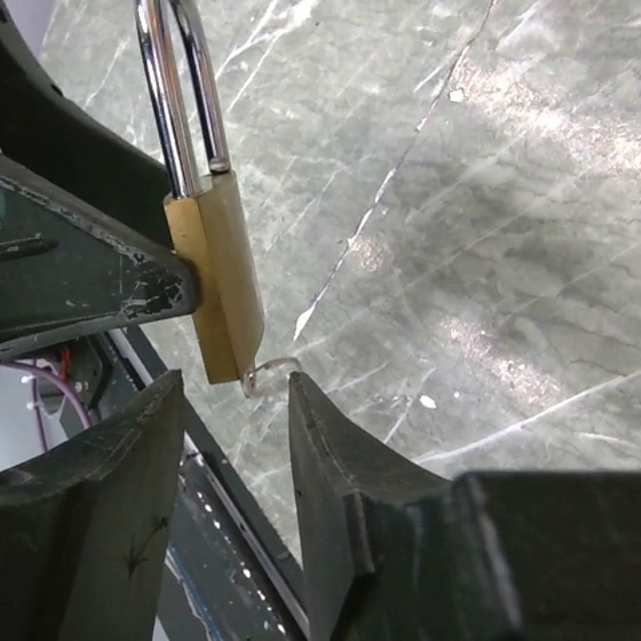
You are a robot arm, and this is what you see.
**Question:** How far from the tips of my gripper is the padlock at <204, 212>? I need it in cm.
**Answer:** 4.9 cm

